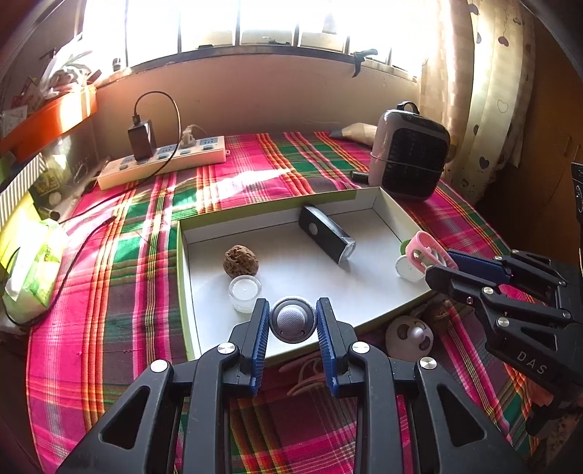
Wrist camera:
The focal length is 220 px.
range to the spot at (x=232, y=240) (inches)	9.0
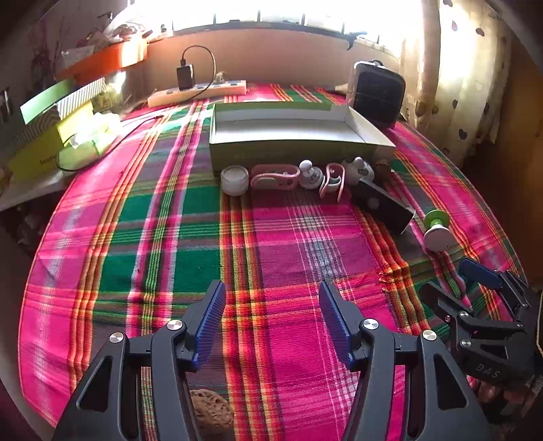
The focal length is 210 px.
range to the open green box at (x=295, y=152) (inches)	8.7
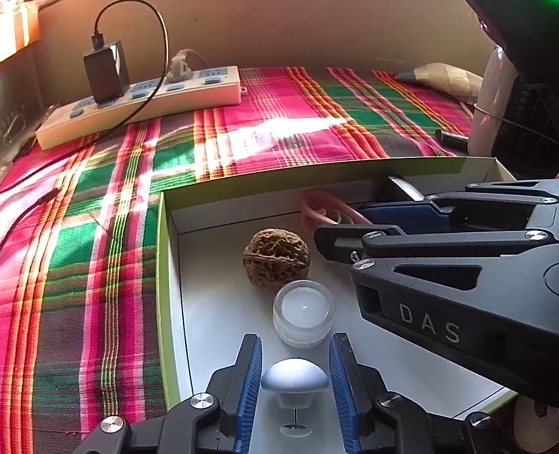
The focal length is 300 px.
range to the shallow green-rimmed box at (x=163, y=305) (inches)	4.3
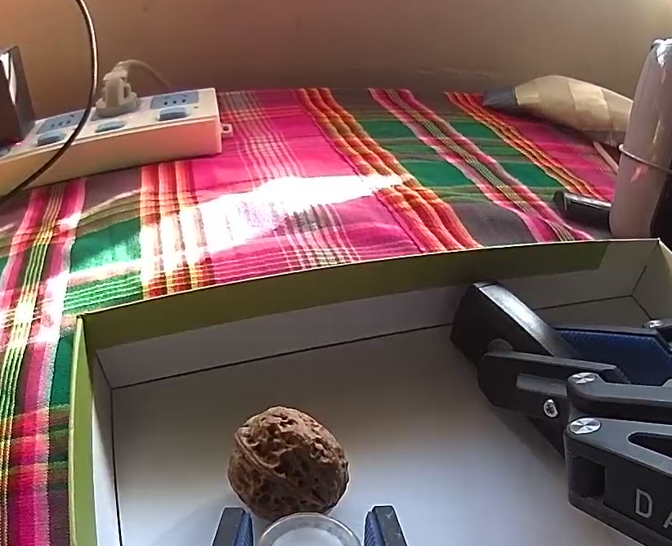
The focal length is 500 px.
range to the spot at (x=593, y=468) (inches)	3.5
